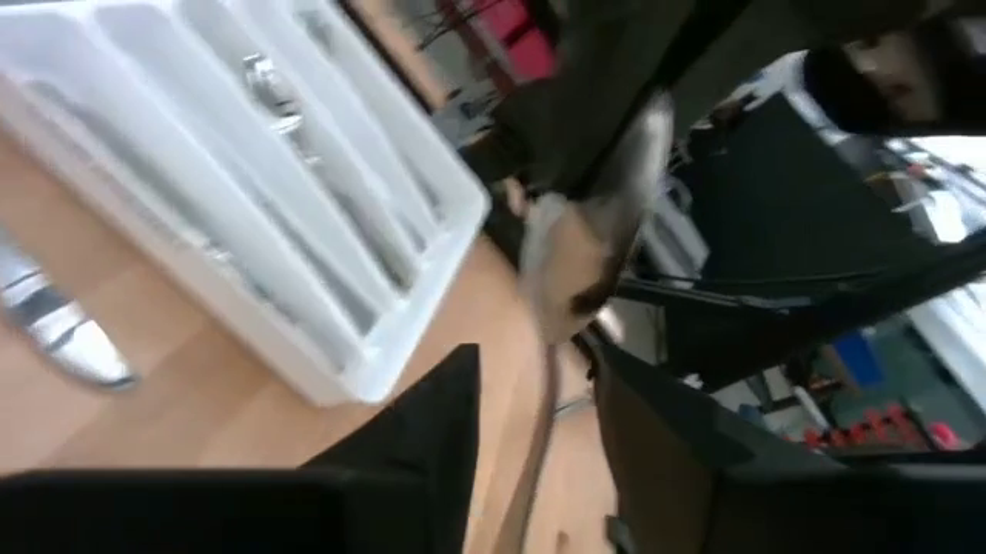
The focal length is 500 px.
gripper tip distance to the knife seen at [50, 316] - 24.1 centimetres
